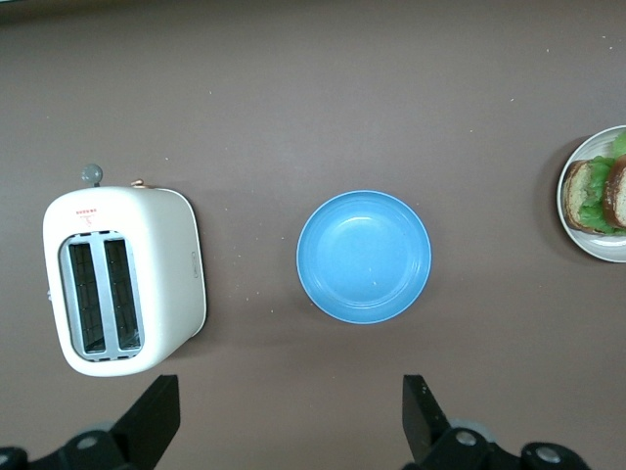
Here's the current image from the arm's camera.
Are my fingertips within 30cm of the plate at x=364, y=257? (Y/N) N.
